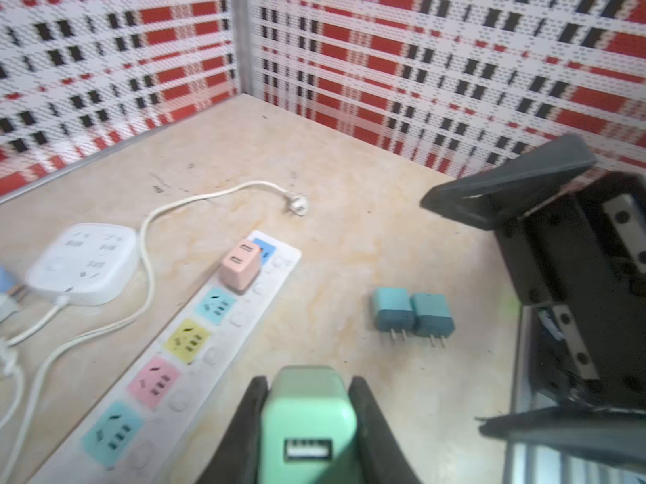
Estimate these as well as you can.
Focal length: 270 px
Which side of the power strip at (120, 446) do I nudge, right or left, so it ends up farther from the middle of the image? right
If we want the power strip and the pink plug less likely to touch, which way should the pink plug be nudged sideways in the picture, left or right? right
